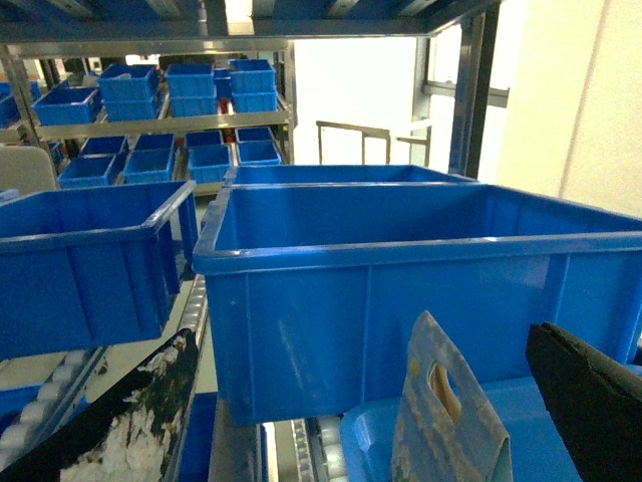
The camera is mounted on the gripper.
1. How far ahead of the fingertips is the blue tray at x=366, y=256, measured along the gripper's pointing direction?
About 20.1cm, forward only.
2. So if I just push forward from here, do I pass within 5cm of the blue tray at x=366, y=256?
no
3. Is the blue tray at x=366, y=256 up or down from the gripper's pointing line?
Shift down.
